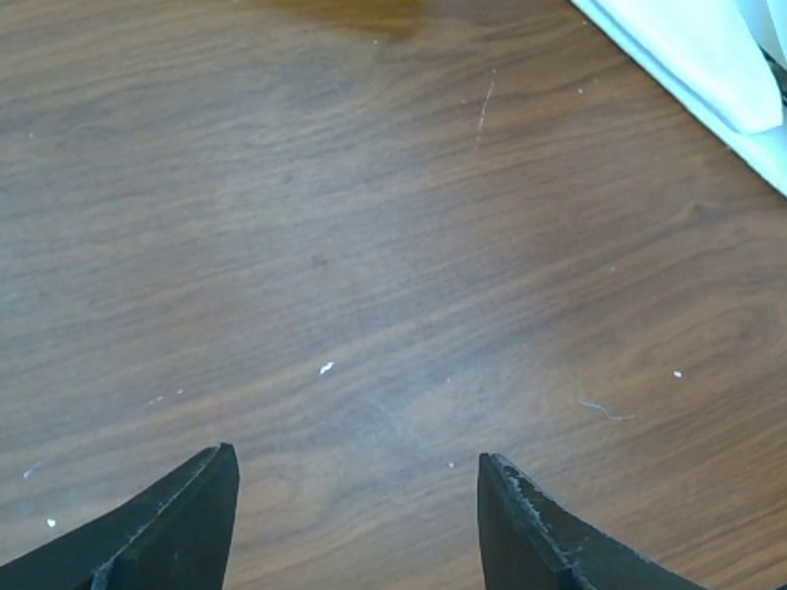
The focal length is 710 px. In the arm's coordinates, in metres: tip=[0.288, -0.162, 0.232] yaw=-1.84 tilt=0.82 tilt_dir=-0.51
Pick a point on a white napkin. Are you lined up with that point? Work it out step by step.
White napkin: pixel (773, 13)
Spot straight below the gripper: (263, 374)
Error right in the picture ≈ 0.280 m
Error up in the picture ≈ 0.200 m
Picture right, in the arm's axes = (cos(yaw), sin(yaw)) = (cos(-1.84), sin(-1.84)) = (-0.266, -0.964)
Picture up, in the arm's axes = (-sin(yaw), cos(yaw)) = (0.964, -0.266)
Move = error right × picture right + error up × picture up = 0.280 × (-0.266, -0.964) + 0.200 × (0.964, -0.266) = (0.118, -0.323) m
New position = tip + move = (0.288, -0.162) + (0.118, -0.323) = (0.406, -0.485) m
Length of the move = √(0.118² + (-0.323)²) = 0.344 m
Lined up (within 0.02 m)? 0.344 ≥ 0.02, so no
